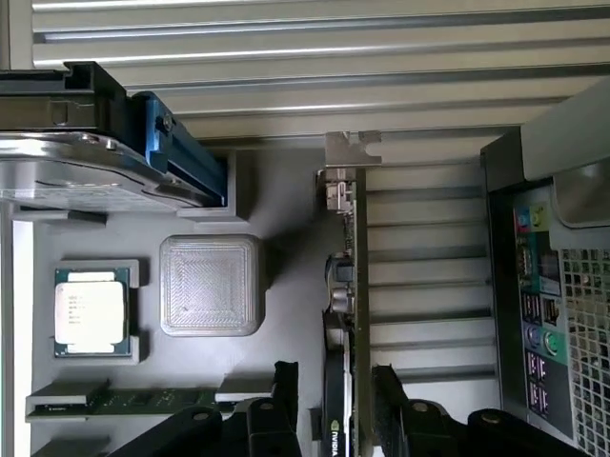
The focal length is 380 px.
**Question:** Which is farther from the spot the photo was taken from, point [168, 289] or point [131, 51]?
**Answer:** Point [131, 51].

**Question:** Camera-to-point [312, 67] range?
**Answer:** 0.257 m.

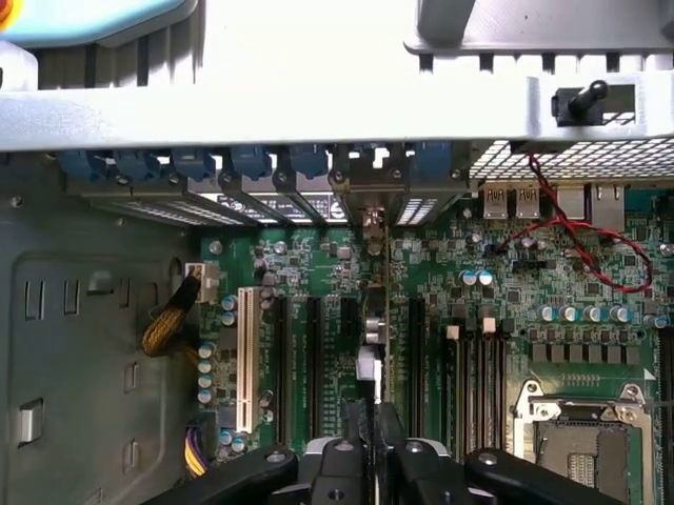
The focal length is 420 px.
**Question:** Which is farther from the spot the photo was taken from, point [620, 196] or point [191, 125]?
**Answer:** Point [620, 196].

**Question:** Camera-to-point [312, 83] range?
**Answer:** 0.106 m.

